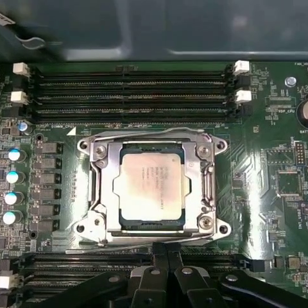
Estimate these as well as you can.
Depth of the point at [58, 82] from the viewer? The depth is 18.1cm.
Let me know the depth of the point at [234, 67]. Approximately 16.9cm.
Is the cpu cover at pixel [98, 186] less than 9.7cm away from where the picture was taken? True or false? false
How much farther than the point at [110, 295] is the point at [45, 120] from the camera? The point at [45, 120] is farther by 7.7cm.
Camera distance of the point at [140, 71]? I'd say 18.2cm.
